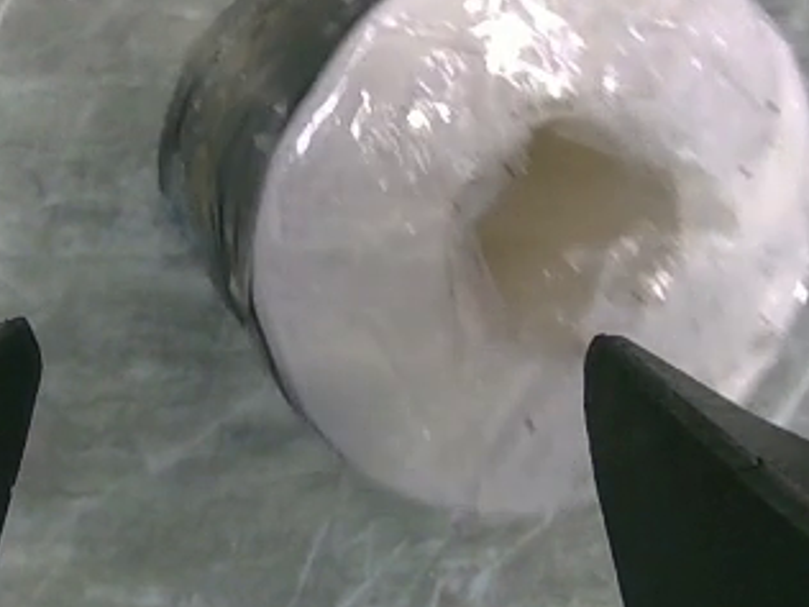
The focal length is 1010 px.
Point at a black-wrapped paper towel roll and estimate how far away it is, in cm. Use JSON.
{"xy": [459, 154], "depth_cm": 14.9}
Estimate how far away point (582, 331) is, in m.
0.163
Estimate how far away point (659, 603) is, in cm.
11.2
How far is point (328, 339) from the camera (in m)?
0.150
